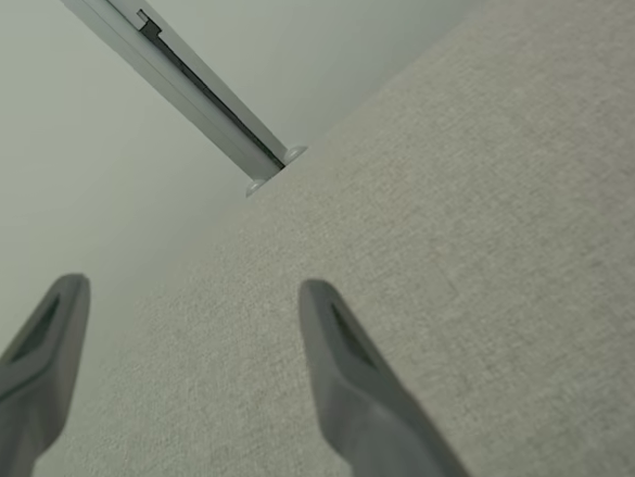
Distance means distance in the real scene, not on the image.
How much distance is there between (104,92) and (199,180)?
16.8 cm

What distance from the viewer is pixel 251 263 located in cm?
34.6

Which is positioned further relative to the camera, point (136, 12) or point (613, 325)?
point (136, 12)

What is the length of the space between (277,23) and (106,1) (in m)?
0.197

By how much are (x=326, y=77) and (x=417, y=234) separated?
455mm

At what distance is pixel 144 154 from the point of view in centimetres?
68.3

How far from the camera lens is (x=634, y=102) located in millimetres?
239

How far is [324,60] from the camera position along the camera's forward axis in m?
0.661

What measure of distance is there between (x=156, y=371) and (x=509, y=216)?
0.726ft

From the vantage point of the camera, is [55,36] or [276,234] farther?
[55,36]

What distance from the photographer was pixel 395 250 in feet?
0.872

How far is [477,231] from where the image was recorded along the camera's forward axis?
24.3 centimetres

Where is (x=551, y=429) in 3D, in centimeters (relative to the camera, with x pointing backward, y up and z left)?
(-17.4, -5.7, -6.9)

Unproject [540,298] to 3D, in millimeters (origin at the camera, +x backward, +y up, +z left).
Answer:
(-205, -21, -76)

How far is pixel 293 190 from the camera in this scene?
0.384m

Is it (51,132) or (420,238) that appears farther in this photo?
(51,132)

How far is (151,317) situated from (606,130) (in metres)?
0.302

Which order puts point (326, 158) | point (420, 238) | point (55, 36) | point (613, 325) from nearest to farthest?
point (613, 325) → point (420, 238) → point (326, 158) → point (55, 36)

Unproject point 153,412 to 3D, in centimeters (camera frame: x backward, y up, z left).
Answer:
(-30.0, -10.3, 9.5)

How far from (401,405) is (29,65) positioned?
671mm

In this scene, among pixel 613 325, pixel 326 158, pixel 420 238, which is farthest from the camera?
pixel 326 158

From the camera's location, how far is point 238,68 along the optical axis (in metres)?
0.649

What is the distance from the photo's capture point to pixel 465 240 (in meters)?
0.243
